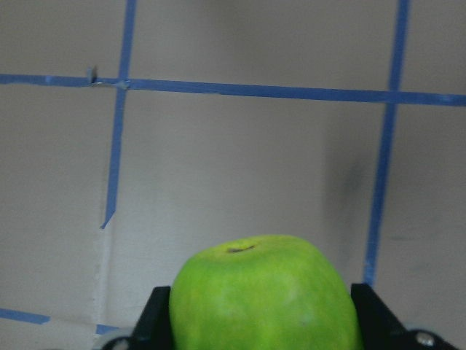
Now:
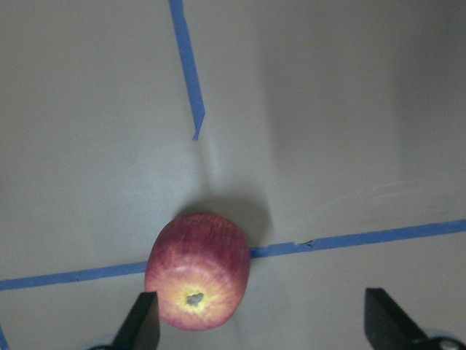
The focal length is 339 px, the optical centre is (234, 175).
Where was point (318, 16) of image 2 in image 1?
[212, 166]
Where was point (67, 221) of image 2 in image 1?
out of view
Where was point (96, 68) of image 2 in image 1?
[47, 154]
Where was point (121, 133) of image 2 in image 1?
[49, 206]
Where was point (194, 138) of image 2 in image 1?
[101, 228]
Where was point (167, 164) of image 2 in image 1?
[76, 240]
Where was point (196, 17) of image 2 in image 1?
[128, 141]
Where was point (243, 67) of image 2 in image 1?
[151, 186]
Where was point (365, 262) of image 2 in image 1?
out of view
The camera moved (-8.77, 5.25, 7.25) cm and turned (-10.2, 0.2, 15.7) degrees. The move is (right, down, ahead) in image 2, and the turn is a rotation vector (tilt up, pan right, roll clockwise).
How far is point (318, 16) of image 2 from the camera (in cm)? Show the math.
Match in image 1: (212, 166)
Lens distortion: small
Without the rotation = (212, 166) rotated by (10.2, -0.2, -15.7) degrees = (200, 112)
Shift in x = 200 − 318 = -118 px
Pixels from centre = 200 − 234 = -34 px
Depth = (focal length × move right − pixels from centre × move ahead) ÷ shift = (339 × (-8.77) − (-34) × 7.25) ÷ (-118) = (-2973.03 − (-246.5)) ÷ (-118) = -2726.53 ÷ (-118) = 23.1 cm
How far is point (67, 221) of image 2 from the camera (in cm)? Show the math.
Match in image 1: out of view, so can't triangulate
Estimated depth ≈ 28.8 cm
